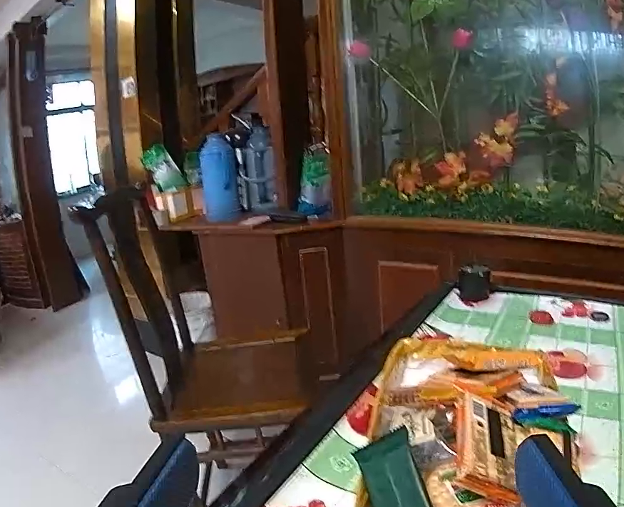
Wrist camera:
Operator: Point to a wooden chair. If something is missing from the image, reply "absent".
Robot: (228, 371)
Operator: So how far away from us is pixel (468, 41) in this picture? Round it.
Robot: approx. 127 centimeters
